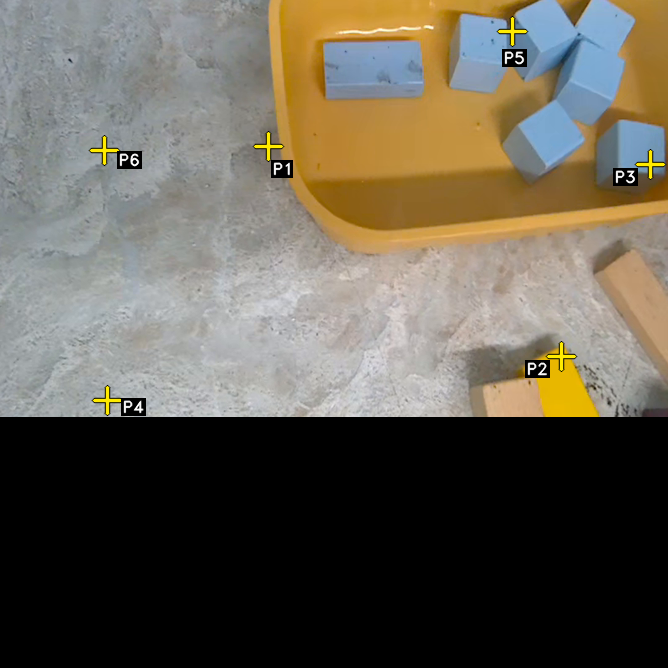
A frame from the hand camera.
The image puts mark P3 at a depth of 13 inches.
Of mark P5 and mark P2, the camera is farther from mark P5.
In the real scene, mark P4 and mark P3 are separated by 13 inches, point to point.
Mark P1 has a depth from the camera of 14 inches.
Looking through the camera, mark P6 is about 14 inches away.
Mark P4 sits 12 inches from the camera.
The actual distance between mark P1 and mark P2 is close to 8 inches.
